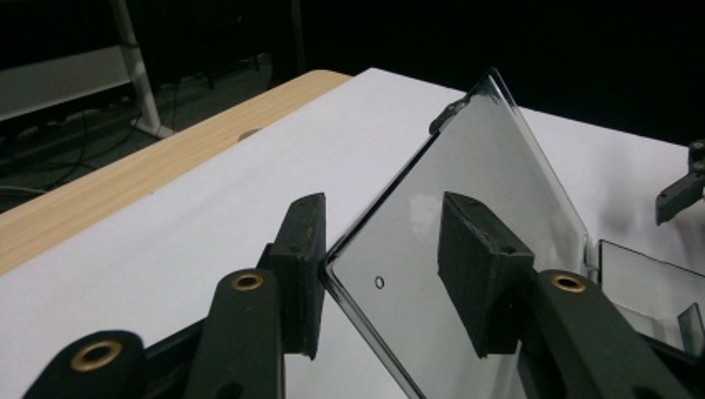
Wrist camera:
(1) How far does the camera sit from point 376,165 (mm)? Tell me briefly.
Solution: Looking through the camera, point 376,165 is about 355 millimetres away.
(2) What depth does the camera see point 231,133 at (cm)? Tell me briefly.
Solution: Point 231,133 appears at a camera distance of 42.4 centimetres.
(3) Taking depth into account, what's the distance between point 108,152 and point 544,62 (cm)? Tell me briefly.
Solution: The distance of point 108,152 from point 544,62 is about 159.9 centimetres.
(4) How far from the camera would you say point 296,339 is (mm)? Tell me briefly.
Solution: Seen from the camera, point 296,339 lies at a depth of 75 millimetres.
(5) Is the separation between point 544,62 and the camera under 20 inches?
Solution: No
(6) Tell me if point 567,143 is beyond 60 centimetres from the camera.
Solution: No
